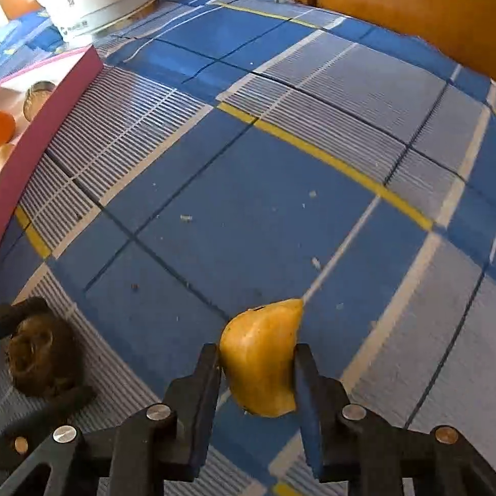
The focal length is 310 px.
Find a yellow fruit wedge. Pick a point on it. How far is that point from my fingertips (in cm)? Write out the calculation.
Where the fingertips would meet: pixel (258, 354), depth ≈ 12.9 cm
Yellow fruit wedge: pixel (257, 341), depth ≈ 10.8 cm
Ahead = object depth - fingertip depth = 10.8 - 12.9 = -2.1 cm
Right of the fingertips ≈ -0.1 cm
Down from the fingertips ≈ -1.1 cm
Straight-line distance = √(ahead² + right² + down²) = √((-2.1)² + (-0.1)² + (-1.1)²) = 2.4 cm
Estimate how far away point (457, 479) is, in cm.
4.9
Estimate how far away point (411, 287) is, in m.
0.15
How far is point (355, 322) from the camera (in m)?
0.14
